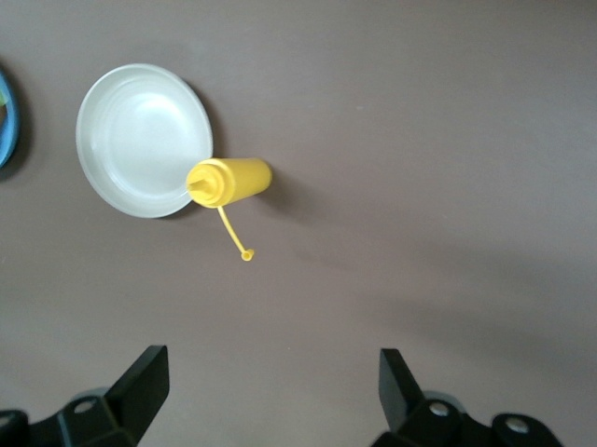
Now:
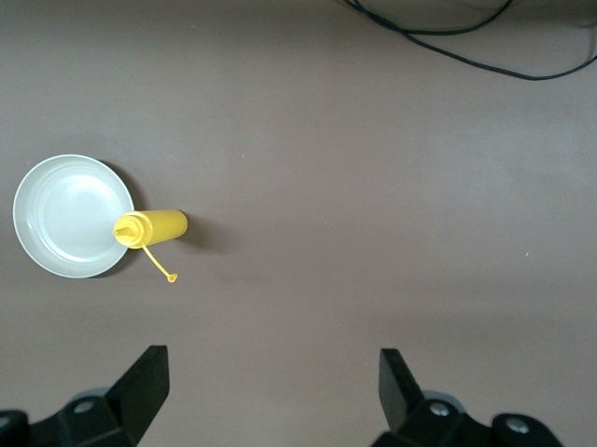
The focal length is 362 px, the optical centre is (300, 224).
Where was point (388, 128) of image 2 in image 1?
[574, 107]
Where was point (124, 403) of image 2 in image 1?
on the gripper
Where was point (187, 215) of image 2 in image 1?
[273, 169]
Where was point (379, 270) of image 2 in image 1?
[498, 291]
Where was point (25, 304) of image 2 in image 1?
[79, 229]
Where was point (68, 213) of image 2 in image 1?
[136, 138]
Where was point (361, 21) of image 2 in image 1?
out of view
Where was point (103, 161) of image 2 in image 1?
[185, 81]
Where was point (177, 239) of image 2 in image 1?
[256, 196]
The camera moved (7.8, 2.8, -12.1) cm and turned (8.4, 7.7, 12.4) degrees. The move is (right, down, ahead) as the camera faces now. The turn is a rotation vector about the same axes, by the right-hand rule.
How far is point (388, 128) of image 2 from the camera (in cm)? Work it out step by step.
Match in image 1: (574, 107)
Lens distortion: small
With the camera's turn undone = (574, 107) rotated by (-8.4, -7.7, -12.4) degrees = (473, 126)
Shift in x = 473 - 388 = 85 px
Pixels from centre = 473 - 300 = 173 px
Depth = (focal length * move right - pixels from centre * move ahead) / shift = (362 * 7.8 - 173 * (-12.1)) / 85 = (2823.6 - (-2093.3)) / 85 = 4916.9 / 85 = 57.8 cm
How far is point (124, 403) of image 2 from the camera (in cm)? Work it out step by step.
Match in image 1: it moves with the camera, so can't triangulate
Estimated depth: about 11.4 cm
